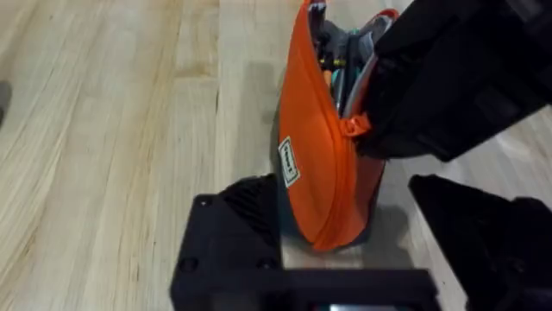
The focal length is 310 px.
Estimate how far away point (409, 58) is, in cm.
17.8
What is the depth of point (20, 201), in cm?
25.8
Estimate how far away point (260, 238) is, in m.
0.120
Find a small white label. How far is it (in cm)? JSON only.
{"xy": [290, 171], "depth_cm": 25.1}
